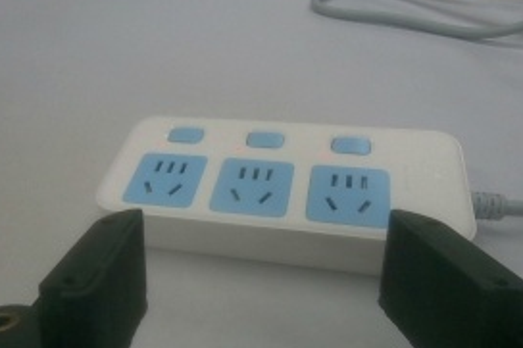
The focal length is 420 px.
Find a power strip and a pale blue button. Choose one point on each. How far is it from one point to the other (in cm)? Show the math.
Power strip: at (264, 191), depth: about 18.6 cm
Pale blue button: at (347, 145), depth: about 19.9 cm
Offset in the image plane: about 4.7 cm
Depth offset = 19.9 - 18.6 = 1.3 cm
Distance = sqrt(offset in the image plane^2 + depth offset^2) = sqrt(4.7^2 + 1.3^2) = 4.9 cm
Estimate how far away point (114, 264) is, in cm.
7.8
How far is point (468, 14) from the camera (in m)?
0.321
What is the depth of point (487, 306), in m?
0.068
